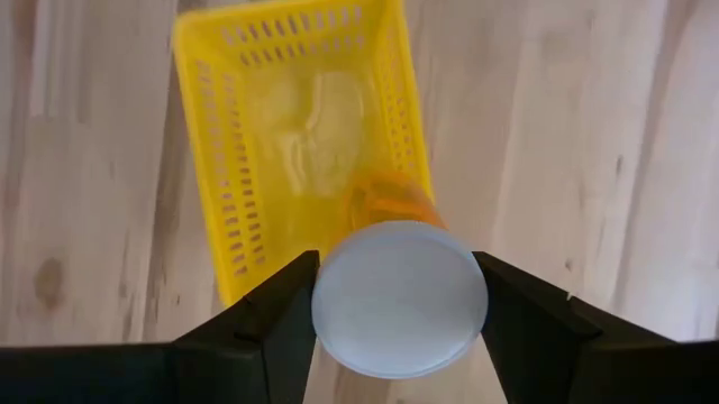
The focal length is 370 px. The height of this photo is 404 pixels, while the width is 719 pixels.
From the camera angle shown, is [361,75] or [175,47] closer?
[175,47]

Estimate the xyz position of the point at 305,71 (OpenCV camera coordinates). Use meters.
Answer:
(-0.038, -0.081, 0.223)

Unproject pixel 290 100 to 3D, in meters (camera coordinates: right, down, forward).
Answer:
(-0.048, -0.064, 0.227)

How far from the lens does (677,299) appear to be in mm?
233

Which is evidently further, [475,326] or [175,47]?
[175,47]

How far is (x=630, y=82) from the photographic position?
22.5cm

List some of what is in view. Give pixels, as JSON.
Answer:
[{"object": "pill bottle", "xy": [388, 202]}]

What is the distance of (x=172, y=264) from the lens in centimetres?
23.5

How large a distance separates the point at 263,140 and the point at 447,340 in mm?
181

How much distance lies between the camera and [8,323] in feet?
0.78

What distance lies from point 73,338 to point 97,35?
19.6 centimetres

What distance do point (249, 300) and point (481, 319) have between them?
0.05m

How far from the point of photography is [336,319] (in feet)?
0.26

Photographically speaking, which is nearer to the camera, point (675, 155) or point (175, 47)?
point (175, 47)

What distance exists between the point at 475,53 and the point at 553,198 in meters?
0.10

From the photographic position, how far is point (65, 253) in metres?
0.23

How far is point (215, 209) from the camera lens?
18.0 cm

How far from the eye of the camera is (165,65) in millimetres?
228
